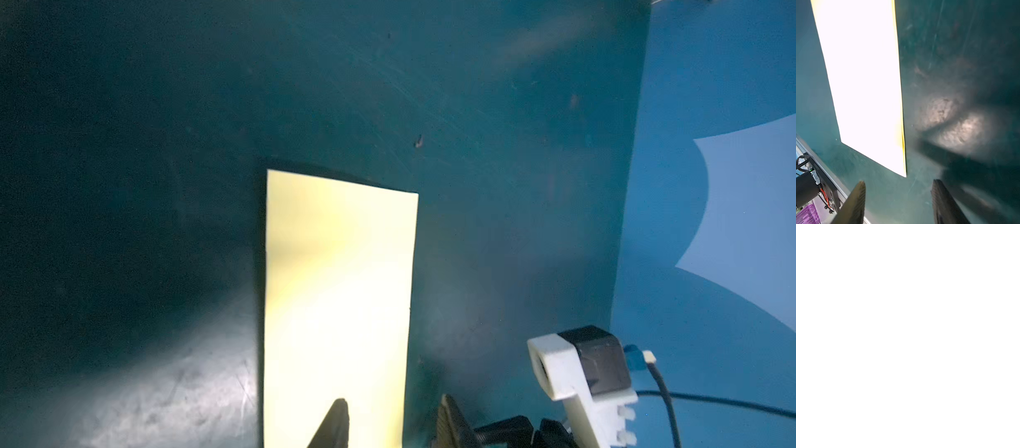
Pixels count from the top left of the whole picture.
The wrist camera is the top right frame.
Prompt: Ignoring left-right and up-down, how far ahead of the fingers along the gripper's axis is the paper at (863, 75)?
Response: Close to 0.059 meters.

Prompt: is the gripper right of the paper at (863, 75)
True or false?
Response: True.

